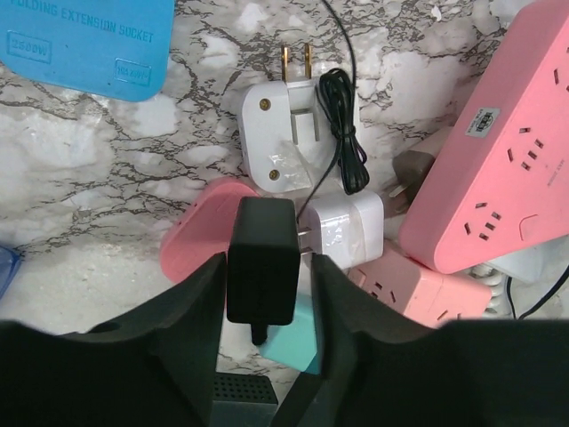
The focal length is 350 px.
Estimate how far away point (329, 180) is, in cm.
19.6
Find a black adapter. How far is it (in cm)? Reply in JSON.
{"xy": [263, 255], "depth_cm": 13.1}
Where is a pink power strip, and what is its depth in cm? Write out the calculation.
Pixel: (202, 233)
Endpoints: (167, 276), (246, 184)
Apparent span = √((246 − 167)² + (276 − 184)²) = 121 px
Actual span ≈ 6.6 cm
Distance = focal length × actual span / apparent span = 350 × 6.6 / 121 = 19.1 cm
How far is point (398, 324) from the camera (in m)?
0.077
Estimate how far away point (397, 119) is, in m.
0.217
